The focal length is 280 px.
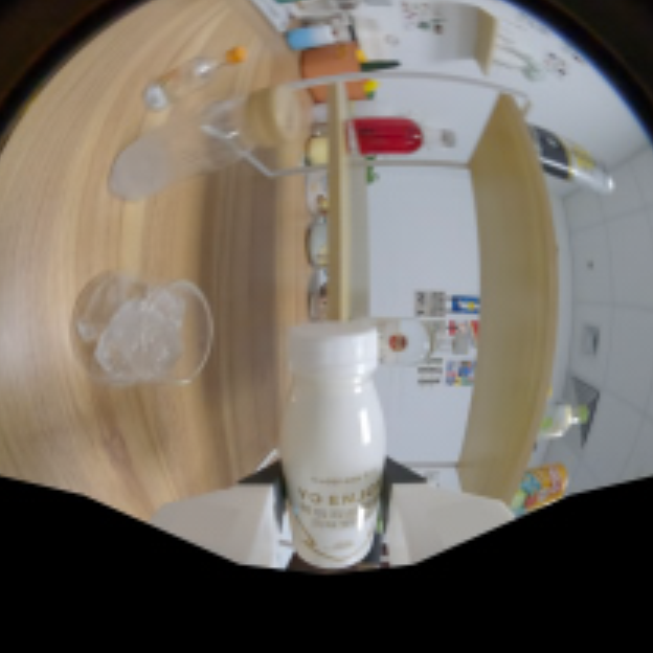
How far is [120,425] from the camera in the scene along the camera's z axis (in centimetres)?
16.2

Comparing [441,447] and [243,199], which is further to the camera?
[441,447]

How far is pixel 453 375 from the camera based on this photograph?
1919mm

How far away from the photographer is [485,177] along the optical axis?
261mm

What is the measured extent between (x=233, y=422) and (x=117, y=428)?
185 millimetres

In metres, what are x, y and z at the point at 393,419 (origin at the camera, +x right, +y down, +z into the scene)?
(0.539, 0.741, 2.062)

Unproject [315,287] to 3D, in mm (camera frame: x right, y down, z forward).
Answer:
(-26, -95, 658)

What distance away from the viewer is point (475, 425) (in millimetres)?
322

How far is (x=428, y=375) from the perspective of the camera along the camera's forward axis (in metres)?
1.965

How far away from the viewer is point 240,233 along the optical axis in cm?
33.8

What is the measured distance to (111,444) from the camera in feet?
0.486

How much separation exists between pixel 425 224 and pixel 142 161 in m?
2.039

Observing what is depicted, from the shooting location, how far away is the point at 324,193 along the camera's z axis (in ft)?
1.861

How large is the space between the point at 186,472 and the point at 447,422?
2153 mm

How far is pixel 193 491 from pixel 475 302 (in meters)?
2.061

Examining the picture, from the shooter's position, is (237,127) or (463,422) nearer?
(237,127)

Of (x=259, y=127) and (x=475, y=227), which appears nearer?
(x=259, y=127)
